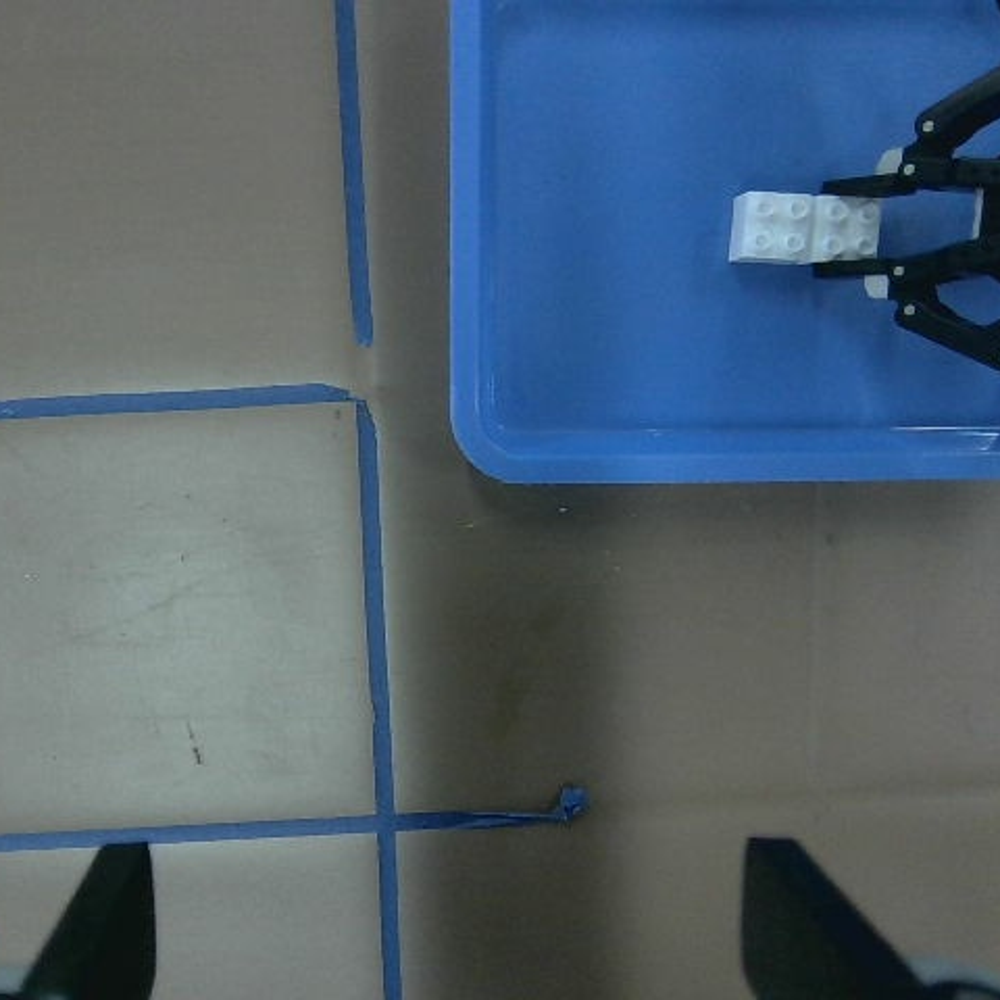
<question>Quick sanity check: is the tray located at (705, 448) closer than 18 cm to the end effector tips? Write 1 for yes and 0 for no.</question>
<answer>0</answer>
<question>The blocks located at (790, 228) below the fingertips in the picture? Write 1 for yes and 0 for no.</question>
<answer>0</answer>
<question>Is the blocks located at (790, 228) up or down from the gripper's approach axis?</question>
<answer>up</answer>
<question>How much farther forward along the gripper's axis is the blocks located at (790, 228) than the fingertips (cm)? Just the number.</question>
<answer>33.8</answer>
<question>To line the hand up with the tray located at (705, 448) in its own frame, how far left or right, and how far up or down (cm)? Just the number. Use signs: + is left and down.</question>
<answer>-15.0, -4.8</answer>
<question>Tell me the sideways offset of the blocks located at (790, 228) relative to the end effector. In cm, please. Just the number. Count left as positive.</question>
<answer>-18.8</answer>
